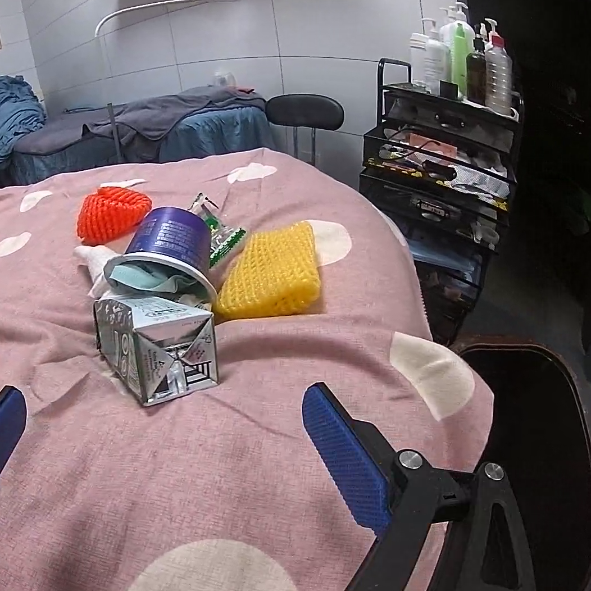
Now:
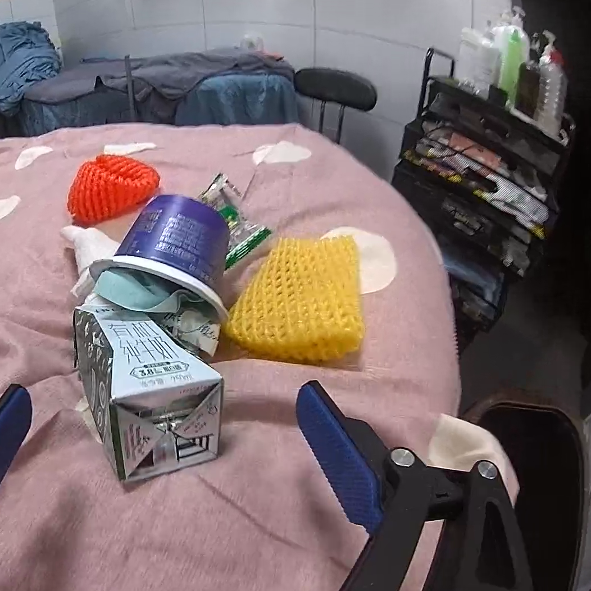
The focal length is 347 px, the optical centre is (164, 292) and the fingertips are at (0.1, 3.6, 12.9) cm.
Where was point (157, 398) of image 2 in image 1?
[166, 328]
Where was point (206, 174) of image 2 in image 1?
[189, 197]
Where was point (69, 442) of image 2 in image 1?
[98, 394]
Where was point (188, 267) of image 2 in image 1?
[180, 256]
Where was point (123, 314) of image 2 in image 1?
[134, 296]
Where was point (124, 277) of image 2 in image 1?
[133, 268]
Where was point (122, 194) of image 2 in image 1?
[122, 217]
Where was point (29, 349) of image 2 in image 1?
[58, 337]
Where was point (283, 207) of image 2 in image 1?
[255, 213]
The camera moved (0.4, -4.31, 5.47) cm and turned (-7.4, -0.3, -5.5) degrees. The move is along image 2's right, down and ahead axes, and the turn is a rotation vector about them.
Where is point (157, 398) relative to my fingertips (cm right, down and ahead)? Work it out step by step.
Match in image 1: (166, 328)
Lens distortion: small
Without the rotation = (166, 328) rotated by (7.4, 0.3, 5.5) degrees = (167, 283)
Parallax in y = 283 - 398 = -115 px
Pixels from centre = 283 - 292 = -9 px
Depth = (focal length × move down - pixels from centre × move ahead) / parallax = (347 × (-4.31) - (-9) × 5.47) / (-115) = (-1495.57 - (-49.23)) / (-115) = -1446.34 / (-115) = 12.6 cm
Right of the camera ≈ -0.2 cm
Down from the camera ≈ 4.0 cm
Offset = (right, down, depth) - fingertips = (-0.2, 4.0, 12.6) - (0.1, 3.6, 12.9) = (-0.3, 0.4, -0.3) cm
Between the fingers? yes
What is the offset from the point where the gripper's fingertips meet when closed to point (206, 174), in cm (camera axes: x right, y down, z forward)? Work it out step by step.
Match in image 1: (189, 197)
Lens distortion: too large to triangulate
Depth by eye ≈ 33.1 cm
Right of the camera ≈ 4.2 cm
Down from the camera ≈ -11.8 cm
Offset = (right, down, depth) - fingertips = (4.2, -11.8, 33.1) - (0.1, 3.6, 12.9) = (4.1, -15.4, 20.2) cm
Between the fingers? no
